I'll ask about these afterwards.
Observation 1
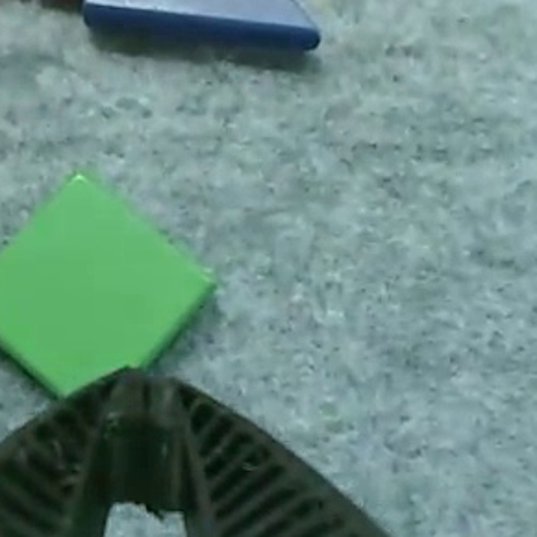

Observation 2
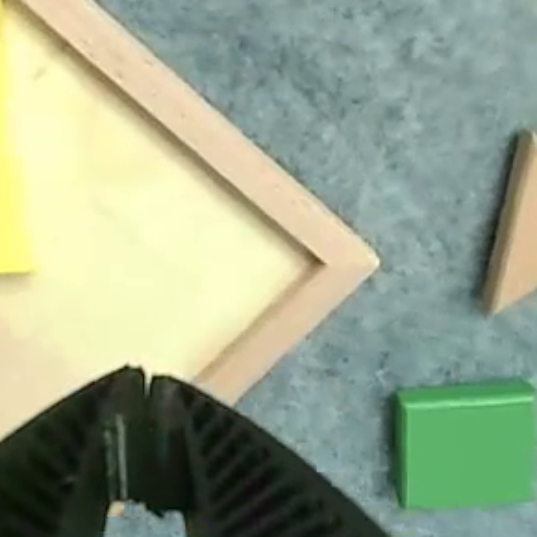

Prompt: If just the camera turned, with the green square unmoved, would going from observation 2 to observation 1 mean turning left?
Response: No.

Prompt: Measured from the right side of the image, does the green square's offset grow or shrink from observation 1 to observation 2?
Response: Shrink.

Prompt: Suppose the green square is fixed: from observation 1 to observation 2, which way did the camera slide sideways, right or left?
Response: Left.

